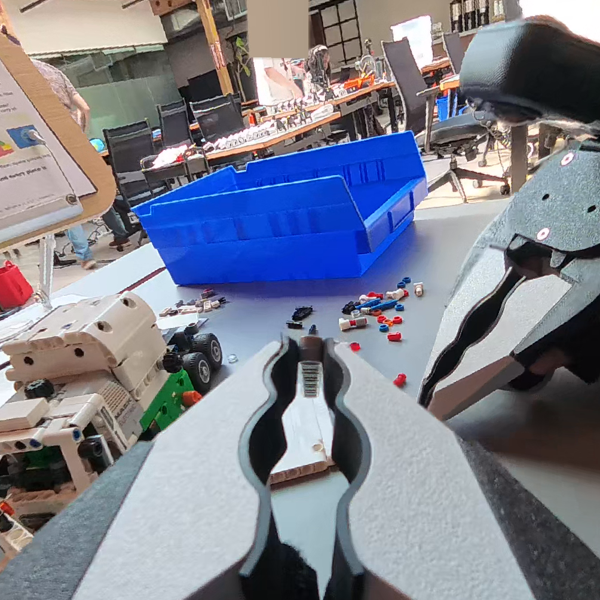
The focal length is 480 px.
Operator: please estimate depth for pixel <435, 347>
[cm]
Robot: Around 26.9 centimetres
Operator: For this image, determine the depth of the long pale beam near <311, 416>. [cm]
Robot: Around 29.1 centimetres
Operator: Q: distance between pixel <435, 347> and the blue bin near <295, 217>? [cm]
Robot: Around 27.5 centimetres
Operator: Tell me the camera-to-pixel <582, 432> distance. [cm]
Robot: Around 23.2 centimetres
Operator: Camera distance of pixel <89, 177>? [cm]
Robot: Around 60.3 centimetres
